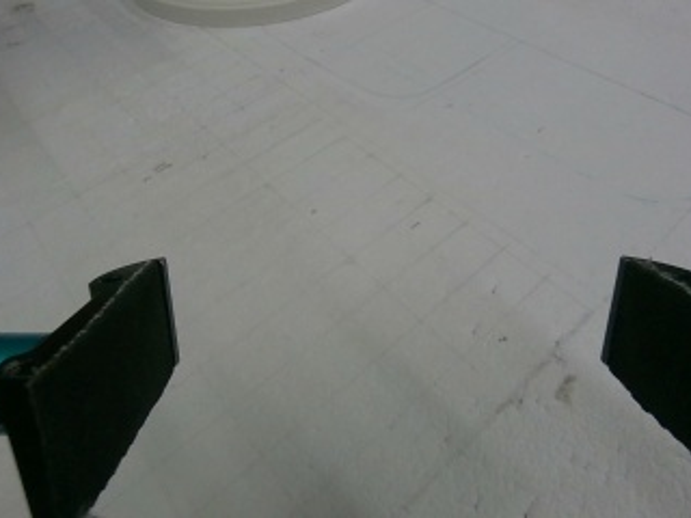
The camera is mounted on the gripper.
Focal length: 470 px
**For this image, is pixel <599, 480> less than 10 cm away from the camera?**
no

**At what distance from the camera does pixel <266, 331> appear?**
17.3 cm

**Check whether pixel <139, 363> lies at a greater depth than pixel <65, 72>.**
no

